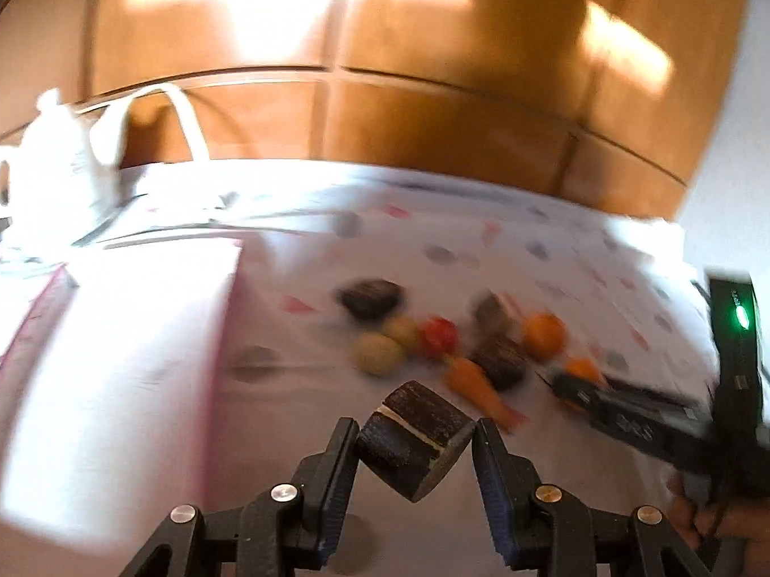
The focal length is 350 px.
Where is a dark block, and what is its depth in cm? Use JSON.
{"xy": [415, 438], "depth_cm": 10.0}
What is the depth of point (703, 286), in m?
0.566
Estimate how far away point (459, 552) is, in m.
0.145
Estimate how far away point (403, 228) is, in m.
0.345
